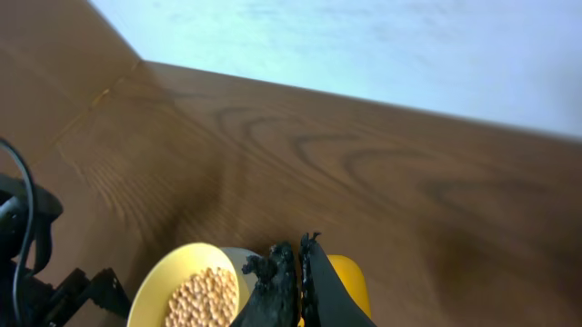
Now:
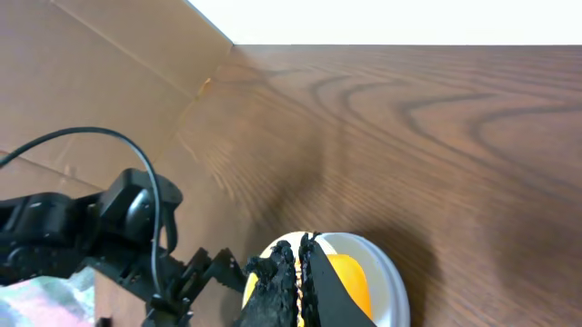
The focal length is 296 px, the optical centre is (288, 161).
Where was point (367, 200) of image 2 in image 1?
[260, 220]
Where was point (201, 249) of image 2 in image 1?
[77, 269]
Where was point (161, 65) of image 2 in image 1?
[48, 66]
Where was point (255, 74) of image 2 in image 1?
[161, 94]
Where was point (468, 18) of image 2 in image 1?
[348, 77]
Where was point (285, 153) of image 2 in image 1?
[185, 173]
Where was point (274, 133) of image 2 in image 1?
[175, 154]
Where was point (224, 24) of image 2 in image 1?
[132, 38]
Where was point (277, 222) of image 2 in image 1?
[170, 241]
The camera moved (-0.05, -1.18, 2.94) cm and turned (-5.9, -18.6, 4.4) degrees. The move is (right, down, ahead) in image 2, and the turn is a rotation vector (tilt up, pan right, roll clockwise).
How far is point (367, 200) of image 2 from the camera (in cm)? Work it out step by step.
Match in image 1: (260, 220)
Lens distortion: small
Corrected for the turn = (260, 220) rotated by (5.9, 18.6, -4.4) degrees = (361, 188)
Parallax in y = 188 − 200 = -12 px
Pixels from centre = 188 − 161 = 27 px
Depth = (focal length × move down − pixels from centre × move ahead) / parallax = (296 × (-1.18) − 27 × 2.94) / (-12) = (-349.28 − 79.38) / (-12) = -428.66 / (-12) = 35.7 cm
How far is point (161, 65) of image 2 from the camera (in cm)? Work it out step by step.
Match in image 1: (48, 66)
Lens distortion: small
Corrected for the turn = (48, 66) rotated by (5.9, 18.6, -4.4) degrees = (167, 64)
Parallax in x = 167 − 161 = 6 px, too small to triangulate
Depth ≈ 85.1 cm
